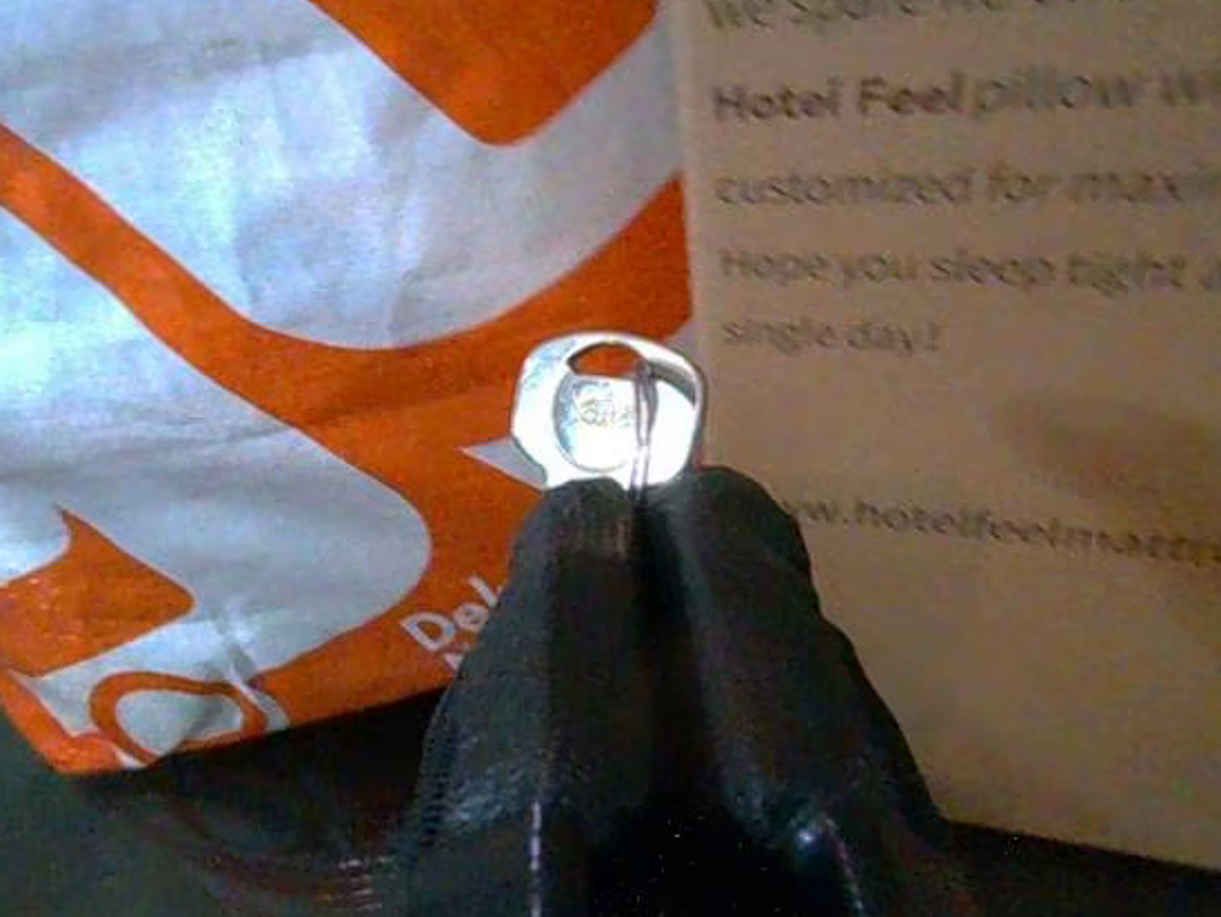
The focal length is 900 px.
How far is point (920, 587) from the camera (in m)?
0.188
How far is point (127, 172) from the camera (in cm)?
18.5
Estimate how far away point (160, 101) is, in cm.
17.6
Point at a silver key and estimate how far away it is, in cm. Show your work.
Location: (587, 427)
Edge pixels: (515, 405), (703, 415)
Apparent size = √((703 - 515)² + (415 - 405)²) = 188 px
Physical size ≈ 2.1 cm
Depth = focal length × physical size / apparent size = 900 × 2.1 / 188 = 10.1 cm
